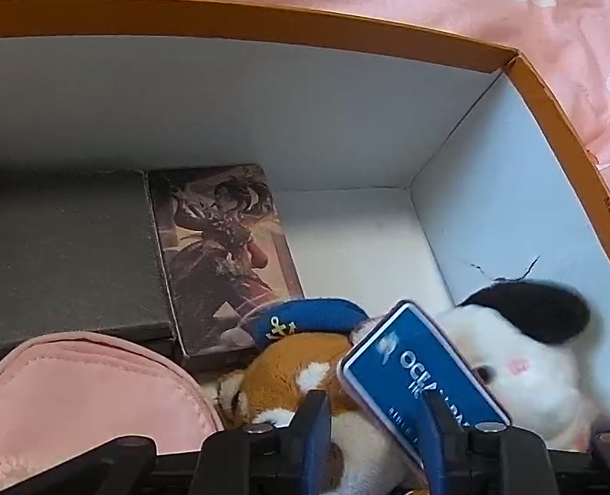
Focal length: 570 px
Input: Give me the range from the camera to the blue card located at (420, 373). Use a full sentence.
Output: Relative to the camera, the blue card located at (420, 373) sits at a depth of 179 mm.
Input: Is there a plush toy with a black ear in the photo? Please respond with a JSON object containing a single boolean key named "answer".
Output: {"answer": true}
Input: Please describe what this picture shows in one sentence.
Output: An open box with an orange-brown rim holds two plush toys, a blue tag with white lettering, a pink pouch, a dark box and a smaller illustrated box, with black gripper fingers visible at the bottom of the view.
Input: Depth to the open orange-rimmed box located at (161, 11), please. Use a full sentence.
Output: The range from the camera to the open orange-rimmed box located at (161, 11) is 176 mm.
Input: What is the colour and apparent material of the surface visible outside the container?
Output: Pink fabric.
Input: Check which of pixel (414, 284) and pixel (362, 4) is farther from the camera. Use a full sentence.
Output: Given pixel (414, 284) and pixel (362, 4), the farther one from the lens is pixel (362, 4).
